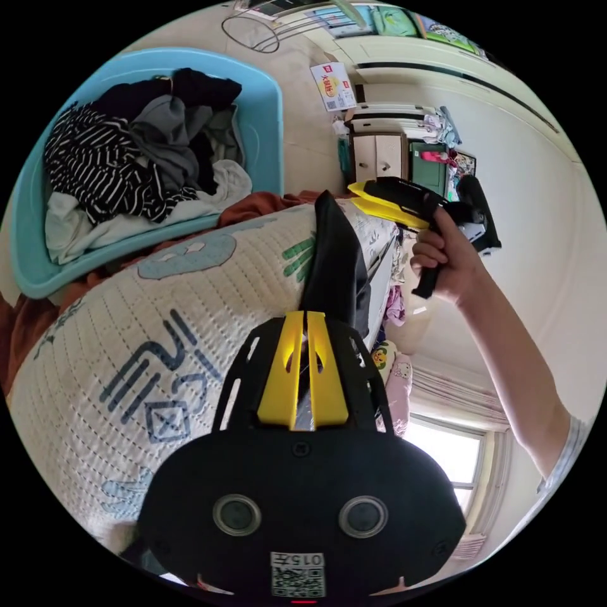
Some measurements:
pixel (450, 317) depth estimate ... 233.0 cm.
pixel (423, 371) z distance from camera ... 265.5 cm.
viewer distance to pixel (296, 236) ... 24.9 cm.
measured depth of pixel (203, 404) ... 13.0 cm.
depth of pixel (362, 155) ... 127.8 cm.
